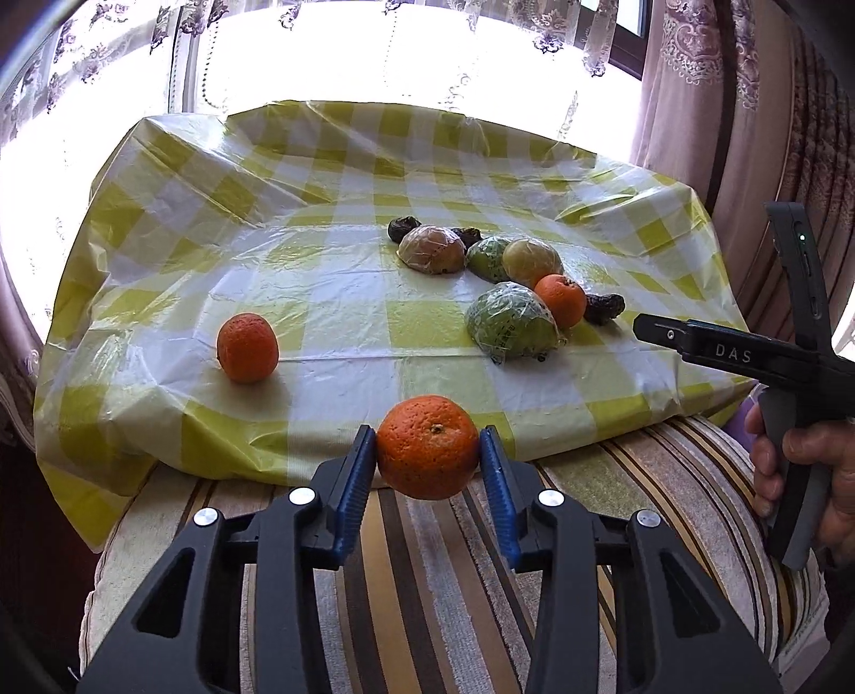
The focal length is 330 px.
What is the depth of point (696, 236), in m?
0.397
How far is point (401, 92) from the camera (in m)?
0.494
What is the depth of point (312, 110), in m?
0.456
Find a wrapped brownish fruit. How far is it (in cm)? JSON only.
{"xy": [432, 250], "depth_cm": 28.0}
